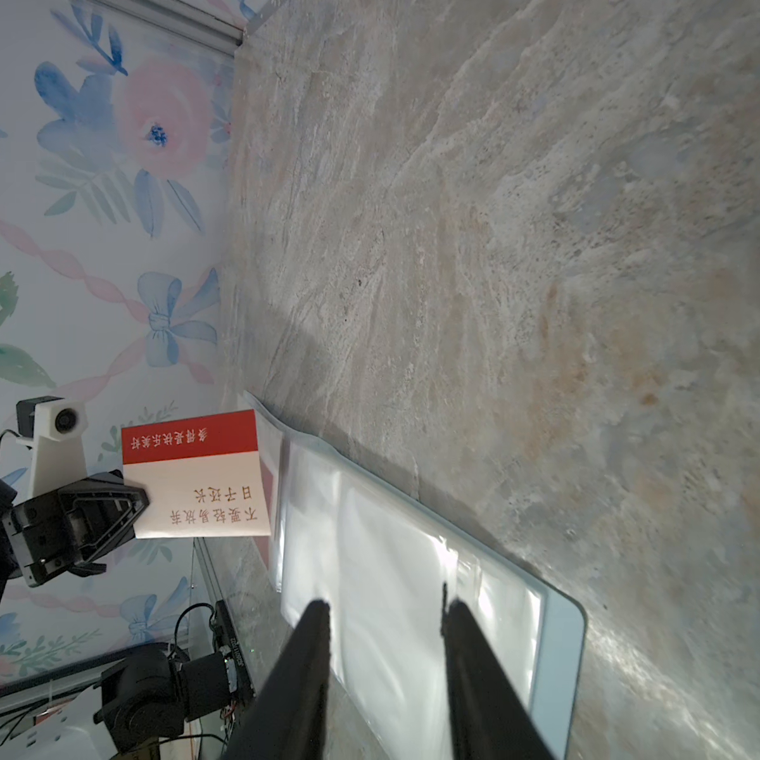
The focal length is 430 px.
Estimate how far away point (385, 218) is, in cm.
28.7
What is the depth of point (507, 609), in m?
0.199
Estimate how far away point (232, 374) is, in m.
0.601
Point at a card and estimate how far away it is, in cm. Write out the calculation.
Position in the image: (195, 460)
Edge pixels: (186, 419), (202, 536)
Size in the image = sqrt((202 - 186)^2 + (536 - 419)^2) = 118 px
Actual size: about 9.5 cm
Depth = focal length * actual size / size in the image = 430 * 9.5 / 118 = 34.6 cm
